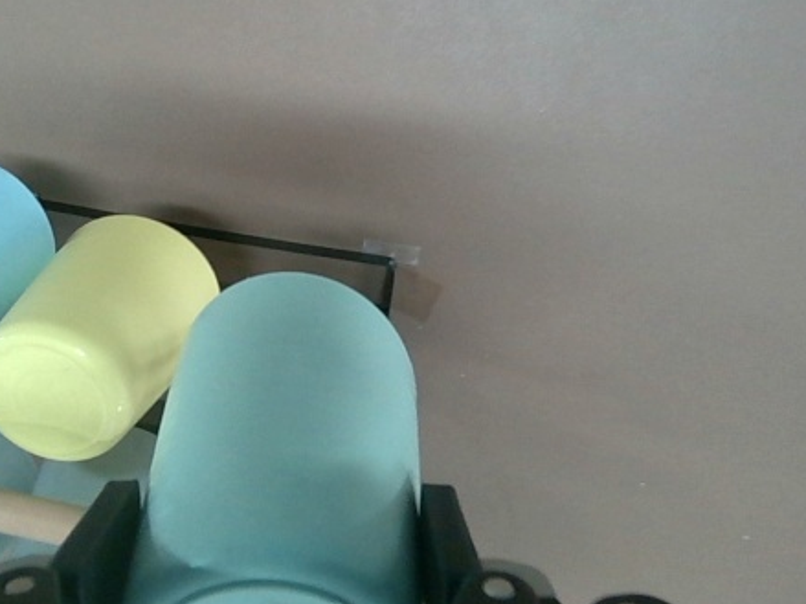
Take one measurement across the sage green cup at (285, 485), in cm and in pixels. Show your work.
Real span ≈ 5.7 cm
Edges: (144, 485), (421, 485)
Span in pixels = 421 − 144 = 277 px
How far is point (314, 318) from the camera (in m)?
0.172
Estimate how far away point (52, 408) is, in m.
0.243
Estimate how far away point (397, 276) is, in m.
0.381
